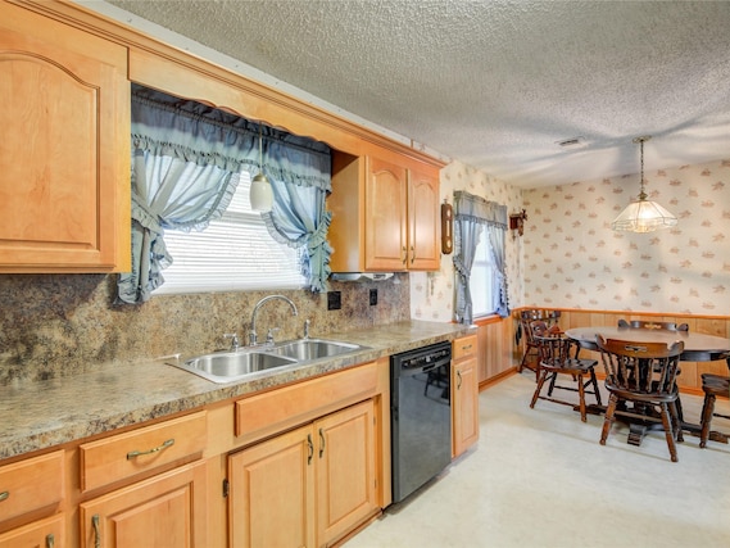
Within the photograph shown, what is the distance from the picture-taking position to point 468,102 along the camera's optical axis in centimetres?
262

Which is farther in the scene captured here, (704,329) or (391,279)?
(704,329)

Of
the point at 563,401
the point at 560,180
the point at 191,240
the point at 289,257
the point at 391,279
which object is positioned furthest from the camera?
the point at 560,180

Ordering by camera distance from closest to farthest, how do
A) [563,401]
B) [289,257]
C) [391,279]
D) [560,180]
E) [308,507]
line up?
1. [308,507]
2. [289,257]
3. [391,279]
4. [563,401]
5. [560,180]

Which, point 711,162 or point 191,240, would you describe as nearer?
point 191,240

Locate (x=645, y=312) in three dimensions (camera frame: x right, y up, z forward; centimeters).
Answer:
(317, -43, 447)

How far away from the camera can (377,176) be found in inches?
98.9

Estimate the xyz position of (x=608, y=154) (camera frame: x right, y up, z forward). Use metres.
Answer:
(2.30, 1.12, 3.74)

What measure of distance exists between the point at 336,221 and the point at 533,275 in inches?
145

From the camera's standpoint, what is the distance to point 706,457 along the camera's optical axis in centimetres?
273

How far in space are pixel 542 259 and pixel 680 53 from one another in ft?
11.1

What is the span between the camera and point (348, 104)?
267 centimetres

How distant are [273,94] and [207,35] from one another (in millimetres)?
432

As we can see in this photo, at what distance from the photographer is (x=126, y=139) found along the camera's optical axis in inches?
57.0

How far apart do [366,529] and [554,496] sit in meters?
1.12

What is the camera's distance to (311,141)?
2.41m

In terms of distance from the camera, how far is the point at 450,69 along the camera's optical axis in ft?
7.19

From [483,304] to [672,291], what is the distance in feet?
6.63

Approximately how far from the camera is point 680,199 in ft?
13.9

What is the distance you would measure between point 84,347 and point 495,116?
2.79 metres

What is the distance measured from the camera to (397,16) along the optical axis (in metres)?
1.74

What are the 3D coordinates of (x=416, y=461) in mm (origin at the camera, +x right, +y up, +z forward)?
(286, -1042, 2224)

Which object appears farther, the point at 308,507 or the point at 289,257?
the point at 289,257
